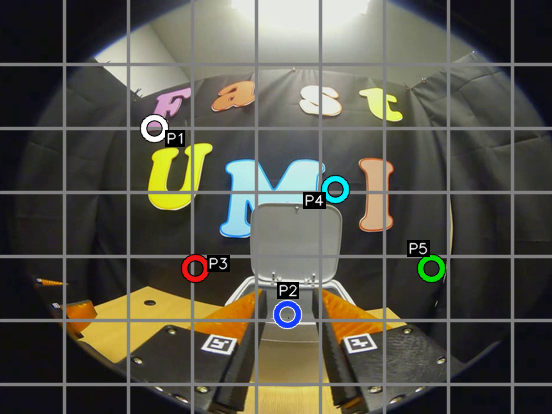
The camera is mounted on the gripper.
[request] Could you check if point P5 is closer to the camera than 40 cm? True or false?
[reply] false
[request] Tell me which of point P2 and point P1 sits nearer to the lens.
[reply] point P2
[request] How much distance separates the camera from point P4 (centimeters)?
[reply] ~58.1 cm
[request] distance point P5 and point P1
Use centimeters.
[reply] ~143.9 cm
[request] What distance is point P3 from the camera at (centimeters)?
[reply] ~61.7 cm
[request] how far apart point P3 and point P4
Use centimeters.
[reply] ~61.2 cm
